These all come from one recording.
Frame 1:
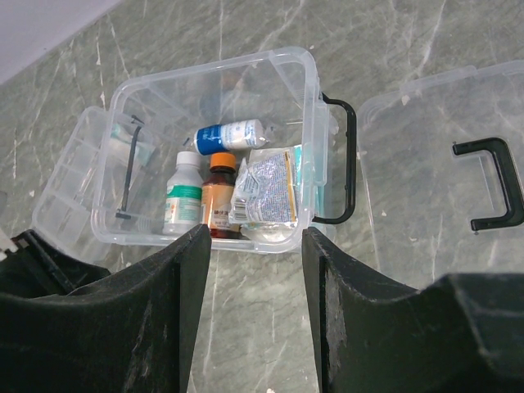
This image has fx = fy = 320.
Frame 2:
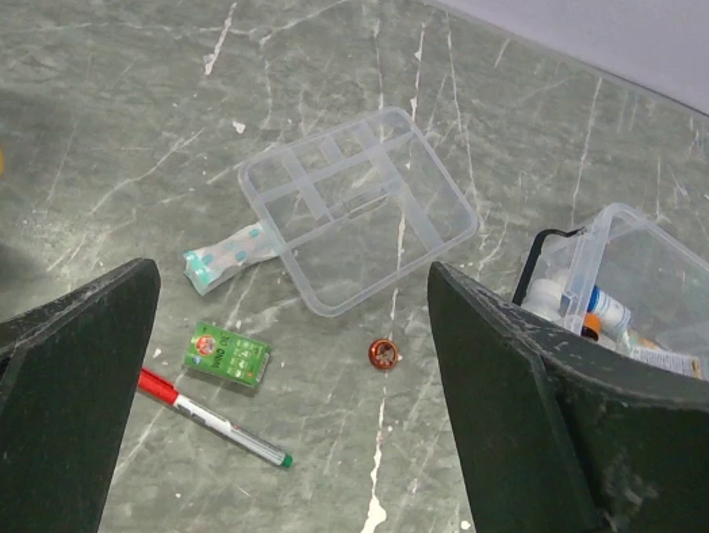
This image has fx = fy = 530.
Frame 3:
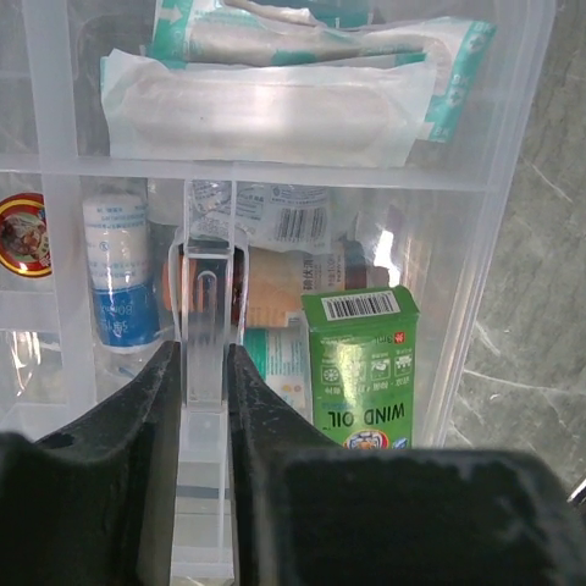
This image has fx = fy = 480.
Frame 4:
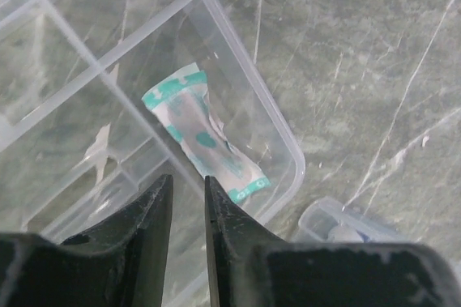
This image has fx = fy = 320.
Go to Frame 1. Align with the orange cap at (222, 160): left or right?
left

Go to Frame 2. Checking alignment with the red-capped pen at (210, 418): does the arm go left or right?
left

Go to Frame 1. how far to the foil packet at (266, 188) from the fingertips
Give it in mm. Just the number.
176

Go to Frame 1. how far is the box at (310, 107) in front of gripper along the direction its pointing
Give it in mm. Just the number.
123

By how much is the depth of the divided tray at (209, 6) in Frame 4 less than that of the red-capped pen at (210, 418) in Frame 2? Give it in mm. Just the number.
232

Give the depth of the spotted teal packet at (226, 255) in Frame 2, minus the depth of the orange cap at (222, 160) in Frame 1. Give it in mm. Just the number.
69

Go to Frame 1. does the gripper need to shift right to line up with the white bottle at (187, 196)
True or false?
False.

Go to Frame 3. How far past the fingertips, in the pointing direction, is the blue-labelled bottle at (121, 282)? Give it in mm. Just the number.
78

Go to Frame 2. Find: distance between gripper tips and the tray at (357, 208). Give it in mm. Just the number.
371

